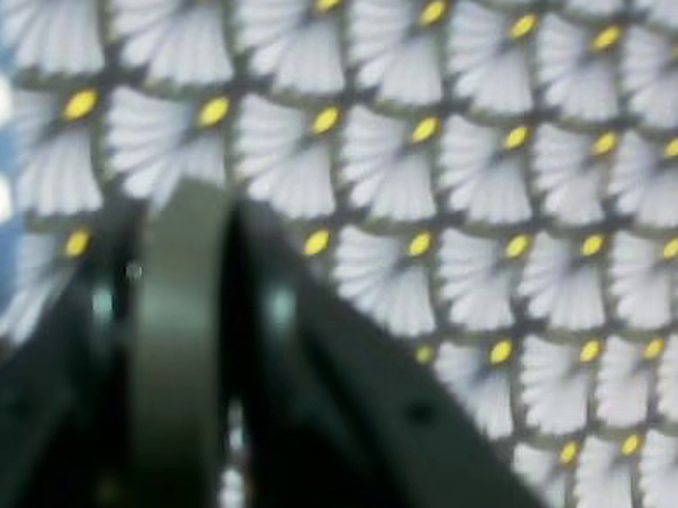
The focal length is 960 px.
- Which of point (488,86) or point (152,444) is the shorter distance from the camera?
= point (152,444)
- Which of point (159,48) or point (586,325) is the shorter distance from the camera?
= point (159,48)
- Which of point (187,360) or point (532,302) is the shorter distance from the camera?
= point (187,360)
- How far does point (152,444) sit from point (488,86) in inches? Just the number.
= 6.4
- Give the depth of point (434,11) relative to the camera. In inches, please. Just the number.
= 8.9
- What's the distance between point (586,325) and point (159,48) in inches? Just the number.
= 5.3
